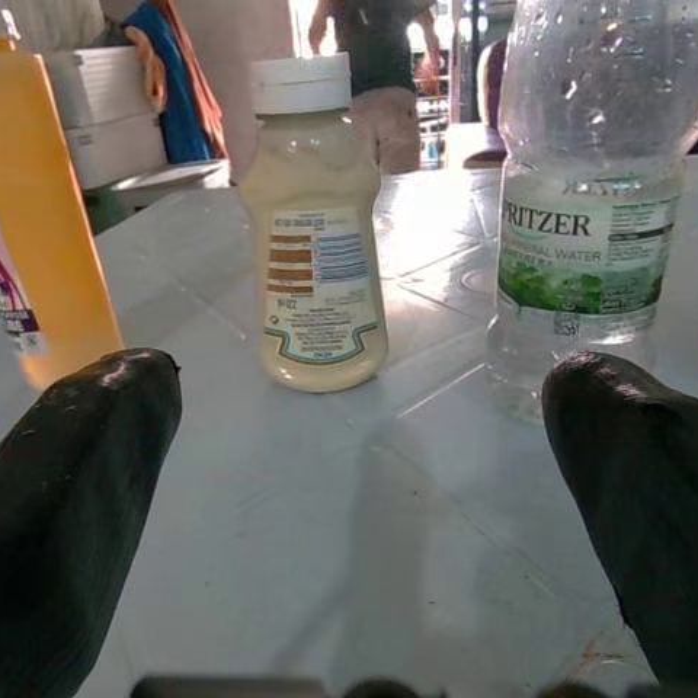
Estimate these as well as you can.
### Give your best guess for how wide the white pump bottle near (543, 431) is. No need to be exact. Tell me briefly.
This image doesn't seem to have a white pump bottle in it.

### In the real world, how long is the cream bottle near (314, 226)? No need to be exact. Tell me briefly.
Looks like 5 inches.

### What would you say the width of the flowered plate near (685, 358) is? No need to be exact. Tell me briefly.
I can't find the flowered plate in this picture.

